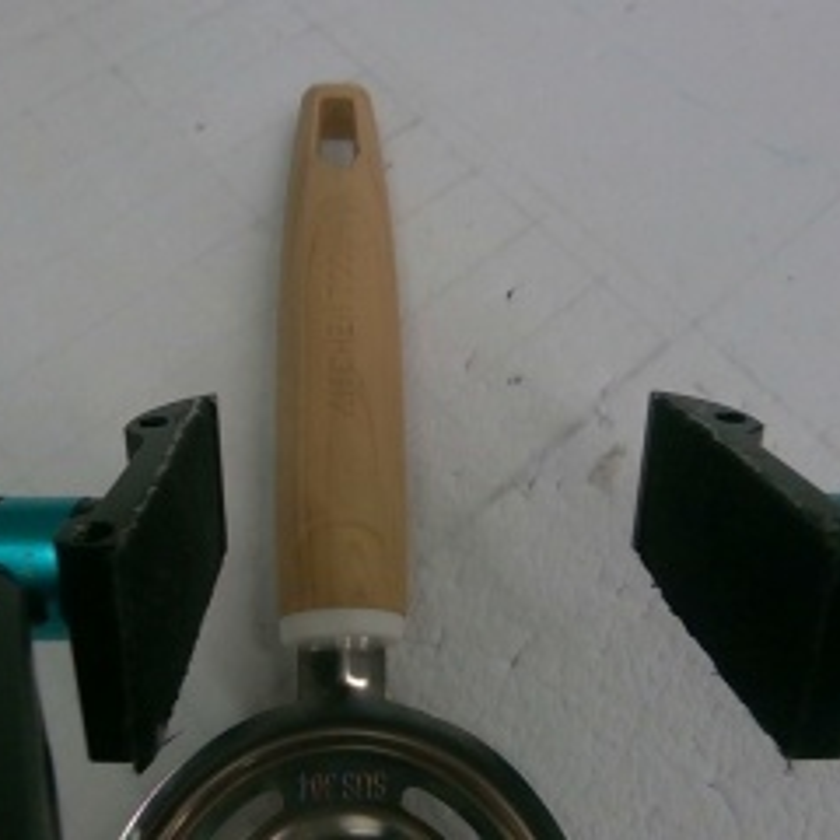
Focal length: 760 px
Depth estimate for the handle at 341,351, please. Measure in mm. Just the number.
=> 136
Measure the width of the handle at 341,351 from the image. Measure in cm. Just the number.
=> 2.2
